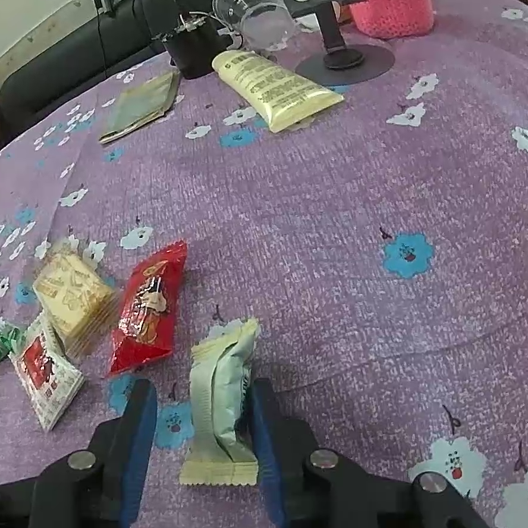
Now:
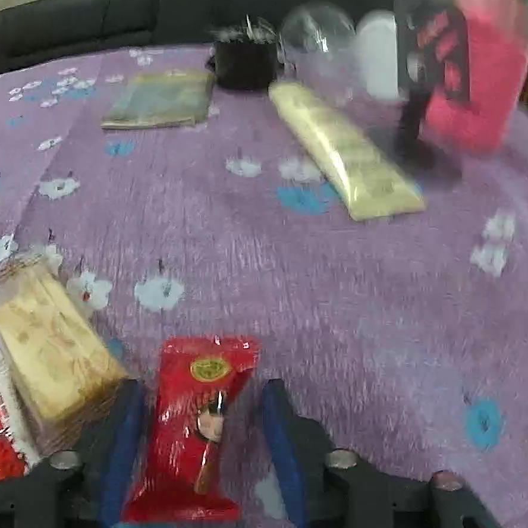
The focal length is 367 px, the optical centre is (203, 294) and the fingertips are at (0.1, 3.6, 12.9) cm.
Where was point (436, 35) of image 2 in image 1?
out of view
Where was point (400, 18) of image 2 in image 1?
out of view
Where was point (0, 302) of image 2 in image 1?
[41, 280]
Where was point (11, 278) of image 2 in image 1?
[47, 264]
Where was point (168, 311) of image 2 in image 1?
[142, 246]
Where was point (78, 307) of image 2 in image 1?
[87, 264]
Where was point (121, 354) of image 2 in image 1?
[113, 283]
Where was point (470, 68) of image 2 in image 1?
out of view
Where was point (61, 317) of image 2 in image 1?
[75, 273]
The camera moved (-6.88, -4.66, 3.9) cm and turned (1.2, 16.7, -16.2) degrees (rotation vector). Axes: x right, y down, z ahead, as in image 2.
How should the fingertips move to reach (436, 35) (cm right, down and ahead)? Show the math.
Same point in image 1: out of view, so can't triangulate
Estimated depth ~ 15.6 cm
Right of the camera ~ 15.2 cm
Down from the camera ~ -16.8 cm
Offset = (right, down, depth) - fingertips = (15.2, -16.8, 15.6) - (0.1, 3.6, 12.9) = (15.1, -20.4, 2.7) cm
Between the fingers? no
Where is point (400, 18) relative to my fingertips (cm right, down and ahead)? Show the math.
Same point in image 1: out of view, so can't triangulate
Estimated depth ~ 15.7 cm
Right of the camera ~ 12.5 cm
Down from the camera ~ -17.5 cm
Offset = (right, down, depth) - fingertips = (12.5, -17.5, 15.7) - (0.1, 3.6, 12.9) = (12.4, -21.1, 2.8) cm
Between the fingers? no
